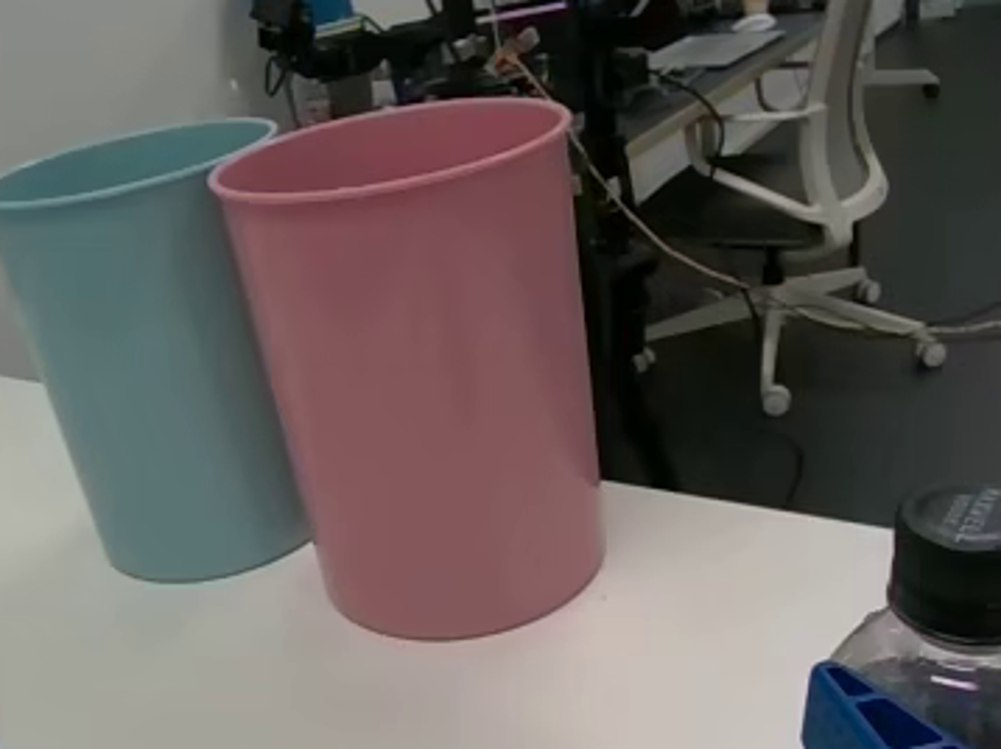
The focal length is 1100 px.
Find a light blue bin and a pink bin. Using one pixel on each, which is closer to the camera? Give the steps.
Light blue bin: at (127, 292), depth ≈ 53.2 cm
Pink bin: at (420, 322), depth ≈ 44.6 cm
Comparison: 44.6 < 53.2
Closer to the camera: pink bin
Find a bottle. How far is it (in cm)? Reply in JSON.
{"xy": [966, 627], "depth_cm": 22.4}
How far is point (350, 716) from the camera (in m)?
0.483
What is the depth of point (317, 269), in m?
0.444
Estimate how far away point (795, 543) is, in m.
0.541
